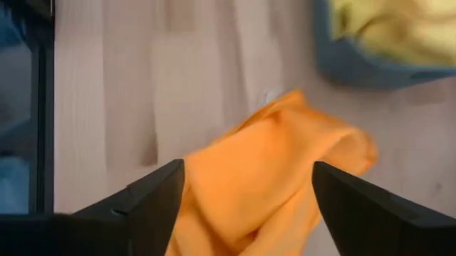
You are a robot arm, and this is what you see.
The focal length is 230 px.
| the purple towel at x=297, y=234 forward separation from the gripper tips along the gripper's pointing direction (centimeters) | no purple towel visible |
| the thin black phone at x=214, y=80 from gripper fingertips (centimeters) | not in this picture |
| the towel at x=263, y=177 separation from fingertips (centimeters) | 7.8 |
